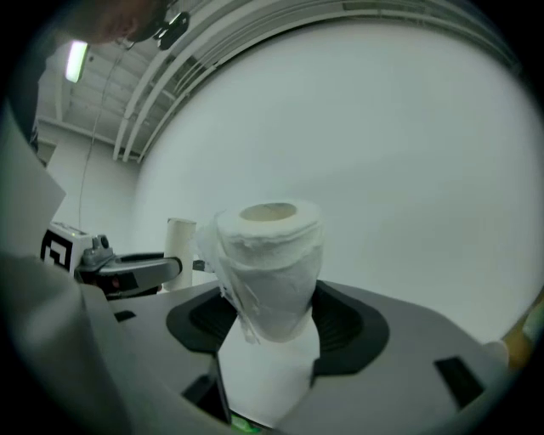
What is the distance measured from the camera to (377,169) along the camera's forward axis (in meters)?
0.23

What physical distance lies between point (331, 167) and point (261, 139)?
0.811ft

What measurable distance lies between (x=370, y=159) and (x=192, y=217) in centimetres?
63.6

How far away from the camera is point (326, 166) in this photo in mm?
284

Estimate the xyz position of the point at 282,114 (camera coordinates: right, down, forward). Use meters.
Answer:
(0.025, -0.350, 0.361)

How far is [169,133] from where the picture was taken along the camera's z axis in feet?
3.04

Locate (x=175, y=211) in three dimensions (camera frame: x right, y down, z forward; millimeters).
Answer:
(-523, -33, 576)

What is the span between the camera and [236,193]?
392mm

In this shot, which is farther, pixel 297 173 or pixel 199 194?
pixel 199 194

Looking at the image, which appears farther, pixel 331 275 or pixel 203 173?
pixel 203 173

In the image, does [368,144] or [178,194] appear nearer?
[368,144]

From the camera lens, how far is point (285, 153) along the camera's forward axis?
337 millimetres

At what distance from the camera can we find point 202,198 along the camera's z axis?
47.2 cm

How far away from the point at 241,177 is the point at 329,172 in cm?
26.1

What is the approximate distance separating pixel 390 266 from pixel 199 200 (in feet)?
2.10

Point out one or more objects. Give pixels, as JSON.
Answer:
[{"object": "full toilet paper roll", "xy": [269, 255]}]

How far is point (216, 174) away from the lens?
1.487 feet

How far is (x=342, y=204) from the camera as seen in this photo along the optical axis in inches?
10.22
